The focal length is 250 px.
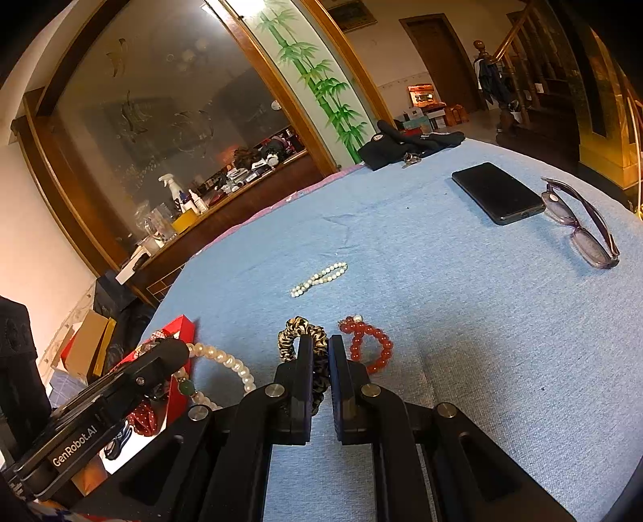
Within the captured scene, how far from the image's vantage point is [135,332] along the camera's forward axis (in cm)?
100.3

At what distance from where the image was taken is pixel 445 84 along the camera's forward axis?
2833 millimetres

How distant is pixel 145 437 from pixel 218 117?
1.021 m

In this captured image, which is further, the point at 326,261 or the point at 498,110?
the point at 498,110

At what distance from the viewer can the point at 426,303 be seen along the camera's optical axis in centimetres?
19.9

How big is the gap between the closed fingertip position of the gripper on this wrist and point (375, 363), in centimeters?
7.4

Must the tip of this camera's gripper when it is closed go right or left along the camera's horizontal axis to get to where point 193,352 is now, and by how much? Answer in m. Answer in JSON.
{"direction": "left", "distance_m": 0.084}

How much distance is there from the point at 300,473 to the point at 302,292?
0.206 metres

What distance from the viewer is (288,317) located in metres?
0.282

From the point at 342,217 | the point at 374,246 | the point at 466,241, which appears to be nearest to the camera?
the point at 466,241

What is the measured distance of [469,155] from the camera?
1.197 ft

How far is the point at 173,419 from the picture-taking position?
202mm

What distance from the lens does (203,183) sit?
942 millimetres

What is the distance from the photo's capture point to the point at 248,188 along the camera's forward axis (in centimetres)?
78.4

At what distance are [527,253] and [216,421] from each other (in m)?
0.261

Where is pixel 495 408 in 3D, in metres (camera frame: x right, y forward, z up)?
(0.110, 0.106, -0.081)

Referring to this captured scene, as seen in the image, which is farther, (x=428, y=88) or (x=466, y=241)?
(x=428, y=88)

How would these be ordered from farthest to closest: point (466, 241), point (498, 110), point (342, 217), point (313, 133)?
point (498, 110)
point (313, 133)
point (342, 217)
point (466, 241)

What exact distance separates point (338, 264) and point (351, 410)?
243 millimetres

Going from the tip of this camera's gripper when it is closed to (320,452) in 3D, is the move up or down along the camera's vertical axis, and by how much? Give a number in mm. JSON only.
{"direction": "down", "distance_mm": 89}

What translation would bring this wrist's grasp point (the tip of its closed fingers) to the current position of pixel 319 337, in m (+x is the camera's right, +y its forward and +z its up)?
(0.000, 0.000, 0.005)

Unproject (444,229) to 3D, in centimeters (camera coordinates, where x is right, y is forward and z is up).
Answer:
(14.9, 25.8, 5.7)

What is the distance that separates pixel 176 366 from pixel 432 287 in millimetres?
213

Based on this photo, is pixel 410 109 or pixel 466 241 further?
pixel 410 109

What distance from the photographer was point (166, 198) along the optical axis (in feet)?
3.248

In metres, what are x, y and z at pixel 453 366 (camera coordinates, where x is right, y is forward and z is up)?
(0.096, 0.146, -0.063)

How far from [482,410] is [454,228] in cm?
20.2
